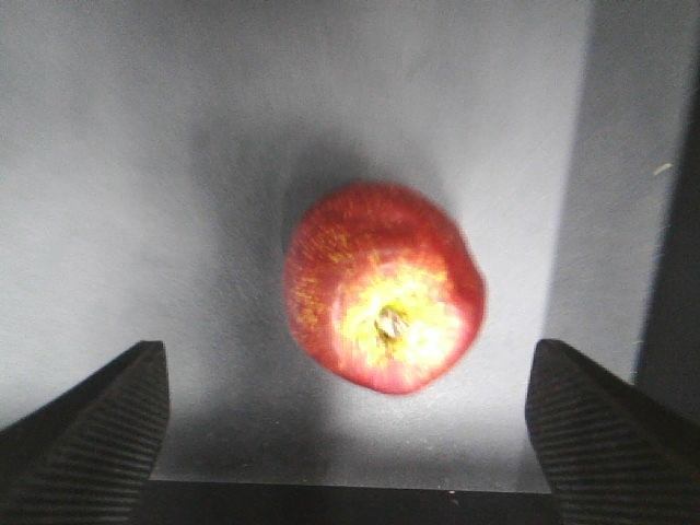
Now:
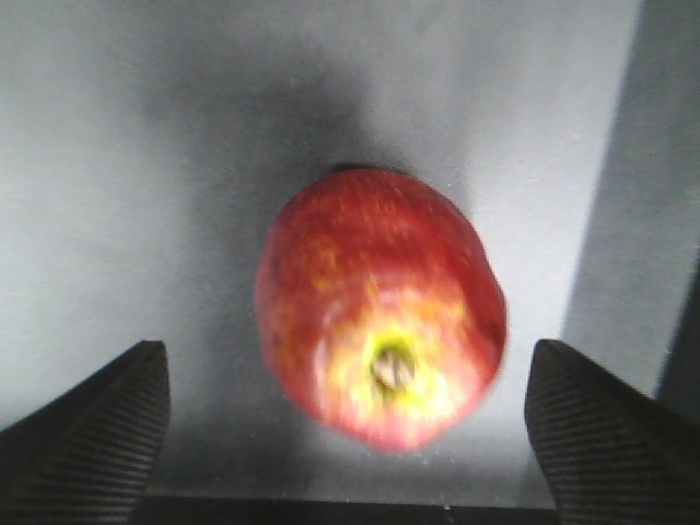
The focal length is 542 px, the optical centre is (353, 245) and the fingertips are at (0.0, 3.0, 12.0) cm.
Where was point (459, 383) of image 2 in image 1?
[446, 334]
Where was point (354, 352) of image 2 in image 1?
[362, 310]
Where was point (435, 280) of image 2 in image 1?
[423, 253]
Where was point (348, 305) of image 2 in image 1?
[356, 273]
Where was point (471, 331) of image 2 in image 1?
[453, 293]
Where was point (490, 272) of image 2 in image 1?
[469, 256]
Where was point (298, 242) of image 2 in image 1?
[317, 231]
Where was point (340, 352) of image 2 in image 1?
[351, 309]
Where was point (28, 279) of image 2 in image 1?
[91, 283]
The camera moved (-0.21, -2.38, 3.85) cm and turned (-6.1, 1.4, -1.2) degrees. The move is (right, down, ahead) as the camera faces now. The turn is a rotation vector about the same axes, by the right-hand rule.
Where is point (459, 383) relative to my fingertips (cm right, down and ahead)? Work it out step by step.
Match in image 1: (446, 334)
Lens distortion: small
Corrected for the turn = (446, 334) rotated by (6.1, -1.4, 1.2) degrees = (430, 277)
Parallax in y = 277 - 383 = -106 px
Pixels from centre = 277 - 245 = 32 px
Depth = (focal length × move down - pixels from centre × move ahead) / parallax = (542 × (-2.38) - 32 × 3.85) / (-106) = (-1289.96 - 123.2) / (-106) = -1413.16 / (-106) = 13.3 cm
Right of the camera = (x - centre x) × depth / focal length = (459 - 353) × 13.3 / 542 = 2.6 cm
Down from the camera = (y - centre y) × depth / focal length = (383 - 245) × 13.3 / 542 = 3.4 cm
Offset = (right, down, depth) - fingertips = (2.6, 3.4, 13.3) - (0.0, 3.0, 12.0) = (2.6, 0.4, 1.3) cm
Between the fingers? maybe
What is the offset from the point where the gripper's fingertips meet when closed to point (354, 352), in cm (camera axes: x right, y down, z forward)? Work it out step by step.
Match in image 1: (362, 310)
Lens distortion: small
Corrected for the turn = (362, 310) rotated by (6.1, -1.4, 1.2) degrees = (348, 252)
Parallax in y = 252 - 352 = -100 px
Pixels from centre = 252 - 245 = 7 px
Depth = (focal length × move down - pixels from centre × move ahead) / parallax = (542 × (-2.38) - 7 × 3.85) / (-100) = (-1289.96 - 26.95) / (-100) = -1316.91 / (-100) = 13.2 cm
Right of the camera = (x - centre x) × depth / focal length = (354 - 353) × 13.2 / 542 = 0.0 cm
Down from the camera = (y - centre y) × depth / focal length = (352 - 245) × 13.2 / 542 = 2.6 cm
Offset = (right, down, depth) - fingertips = (0.0, 2.6, 13.2) - (0.0, 3.0, 12.0) = (0.0, -0.4, 1.2) cm
Between the fingers? maybe
